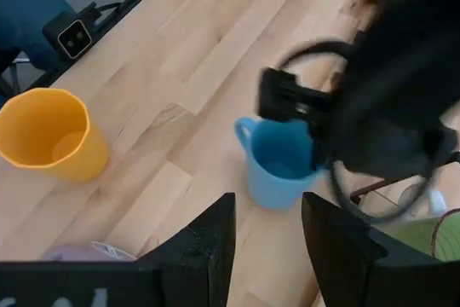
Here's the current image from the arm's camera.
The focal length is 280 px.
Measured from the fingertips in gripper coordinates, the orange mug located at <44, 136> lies 0.253 meters to the left, 0.039 meters down and 0.222 meters forward.
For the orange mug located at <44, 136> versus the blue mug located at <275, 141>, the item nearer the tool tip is the blue mug.
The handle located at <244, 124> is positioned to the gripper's left.
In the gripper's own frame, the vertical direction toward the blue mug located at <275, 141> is down.
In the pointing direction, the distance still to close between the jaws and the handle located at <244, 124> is 0.220 meters.
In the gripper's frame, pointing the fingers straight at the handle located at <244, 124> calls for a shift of 0.012 meters to the left and 0.024 meters down.
